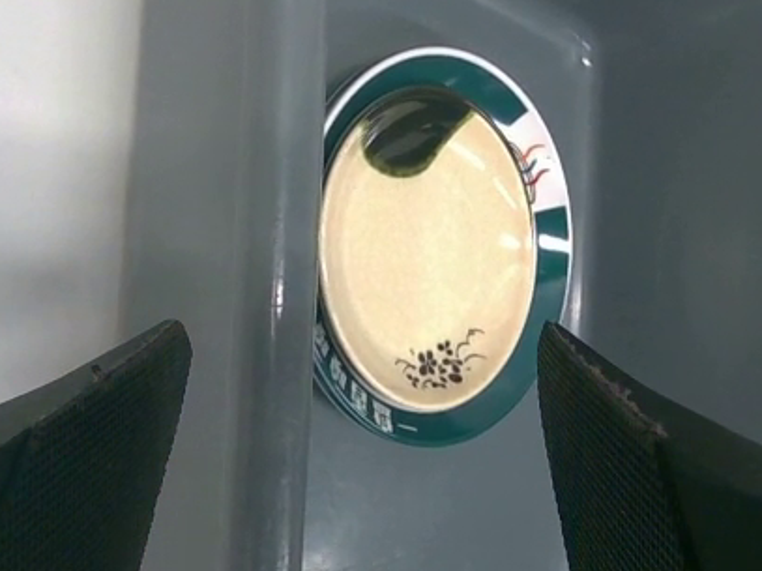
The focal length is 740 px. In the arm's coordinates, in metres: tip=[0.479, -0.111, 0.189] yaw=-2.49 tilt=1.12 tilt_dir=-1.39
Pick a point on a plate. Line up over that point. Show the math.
Plate: pixel (444, 246)
Spot straight below the gripper: (281, 328)
Offset right in the image ≈ 0.171 m
Offset up in the image ≈ 0.032 m
Image right, in the arm's axes = (cos(yaw), sin(yaw)) = (cos(-2.49), sin(-2.49)) = (-0.795, -0.606)
Image up, in the arm's axes = (-sin(yaw), cos(yaw)) = (0.606, -0.795)
Move = offset right · image right + offset up · image up = 0.171 · (-0.795, -0.606) + 0.032 · (0.606, -0.795) = (-0.117, -0.129) m
Goal = tip + move = (0.479, -0.111) + (-0.117, -0.129) = (0.362, -0.240) m
Distance to move = √((-0.117)² + (-0.129)²) = 0.174 m
Lined up before moving (within 0.02 m)? 0.174 ≥ 0.02, so no
